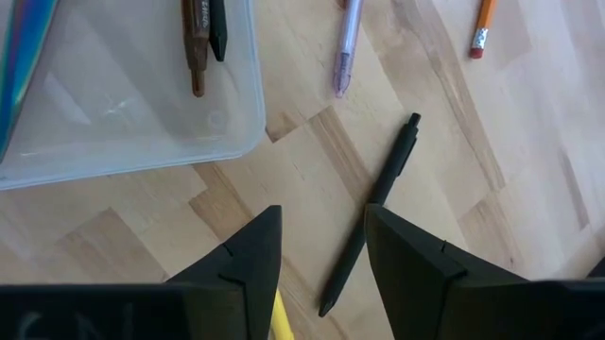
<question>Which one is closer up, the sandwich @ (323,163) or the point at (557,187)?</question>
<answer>sandwich not found</answer>
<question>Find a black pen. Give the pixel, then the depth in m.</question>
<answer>(386,179), 0.204 m</answer>
